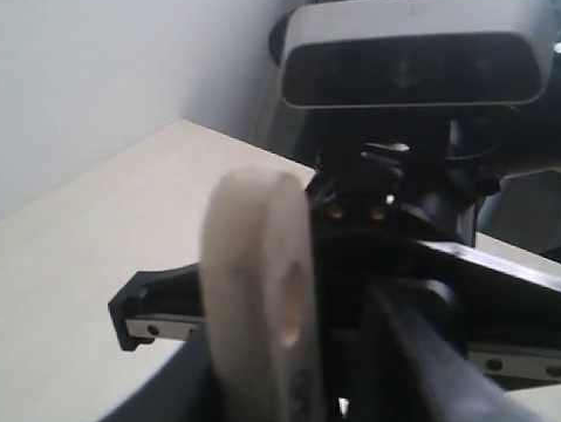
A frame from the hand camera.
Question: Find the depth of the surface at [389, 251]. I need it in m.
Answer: 0.15 meters

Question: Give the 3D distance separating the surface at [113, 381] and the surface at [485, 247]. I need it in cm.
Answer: 82 centimeters

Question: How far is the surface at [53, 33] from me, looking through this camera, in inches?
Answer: 21 inches

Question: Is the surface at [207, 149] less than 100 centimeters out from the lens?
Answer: yes

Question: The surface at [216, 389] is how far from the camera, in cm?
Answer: 9 centimeters

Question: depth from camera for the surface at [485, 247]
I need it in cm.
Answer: 84 centimeters

